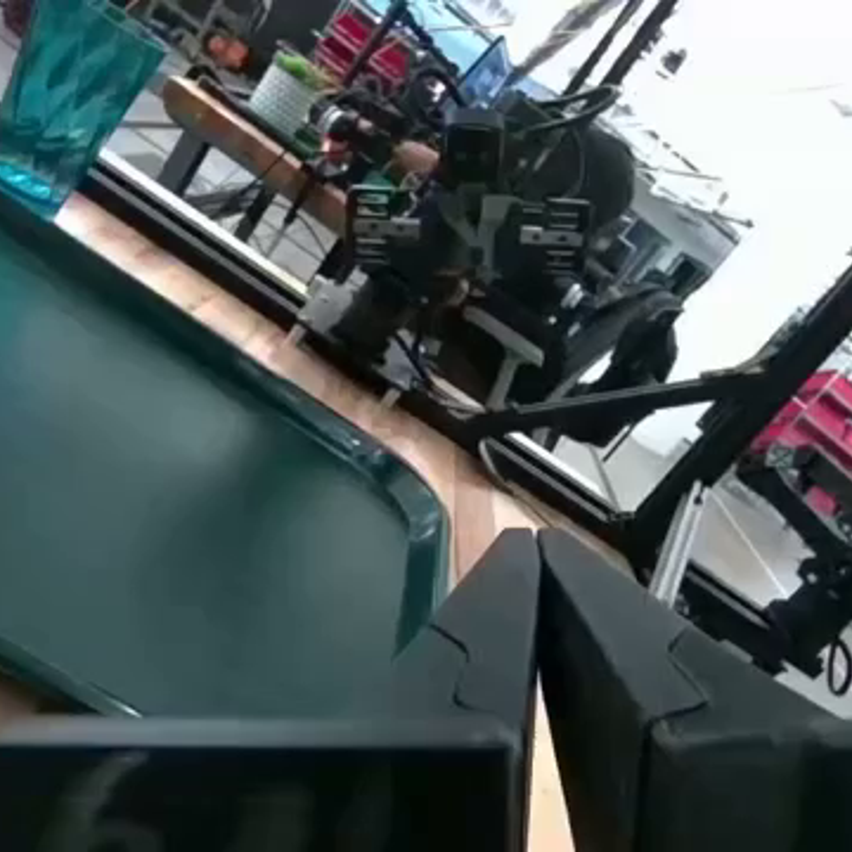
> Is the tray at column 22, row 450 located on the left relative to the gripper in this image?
Yep.
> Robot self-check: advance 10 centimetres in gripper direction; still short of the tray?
Yep.
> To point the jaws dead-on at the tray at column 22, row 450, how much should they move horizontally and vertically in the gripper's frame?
Left 22.5 centimetres; down 7.7 centimetres.
